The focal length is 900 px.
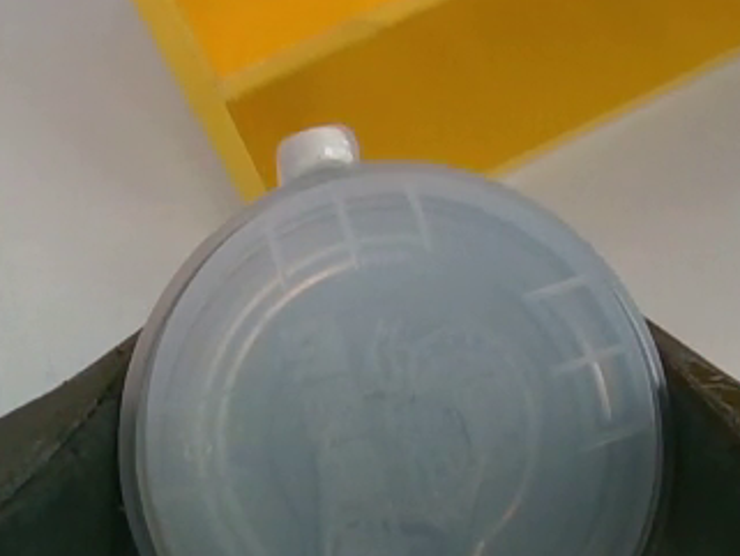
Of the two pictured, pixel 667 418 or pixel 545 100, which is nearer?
pixel 667 418

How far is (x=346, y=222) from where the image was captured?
109 mm

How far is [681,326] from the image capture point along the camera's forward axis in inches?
18.42

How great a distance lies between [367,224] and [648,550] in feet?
0.17

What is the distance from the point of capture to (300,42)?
32.8cm

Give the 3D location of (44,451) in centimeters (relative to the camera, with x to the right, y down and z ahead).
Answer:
(-3.3, 1.7, 9.3)

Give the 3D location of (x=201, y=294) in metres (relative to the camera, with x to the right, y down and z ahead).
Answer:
(-0.020, 0.002, 0.108)

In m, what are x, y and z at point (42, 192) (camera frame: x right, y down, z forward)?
(-0.194, -0.051, 0.539)

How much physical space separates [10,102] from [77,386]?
0.50 m

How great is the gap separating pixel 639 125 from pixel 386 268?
1.449 feet

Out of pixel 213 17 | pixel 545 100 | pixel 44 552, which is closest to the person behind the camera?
pixel 44 552

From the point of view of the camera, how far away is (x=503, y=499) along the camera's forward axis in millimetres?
103

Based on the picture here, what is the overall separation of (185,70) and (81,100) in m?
0.28

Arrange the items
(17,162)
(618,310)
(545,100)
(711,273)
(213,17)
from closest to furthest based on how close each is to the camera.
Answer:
(618,310) → (213,17) → (711,273) → (545,100) → (17,162)

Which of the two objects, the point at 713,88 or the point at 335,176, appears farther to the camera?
the point at 713,88

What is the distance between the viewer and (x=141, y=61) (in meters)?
0.56

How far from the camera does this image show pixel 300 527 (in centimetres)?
10.2

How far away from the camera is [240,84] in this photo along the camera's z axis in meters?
0.33

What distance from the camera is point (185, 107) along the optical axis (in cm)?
55.0

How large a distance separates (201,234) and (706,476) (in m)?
0.45

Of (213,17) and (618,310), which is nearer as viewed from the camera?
(618,310)

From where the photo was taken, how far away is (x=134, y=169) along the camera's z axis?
53.7 centimetres

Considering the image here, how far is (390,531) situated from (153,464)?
0.03m
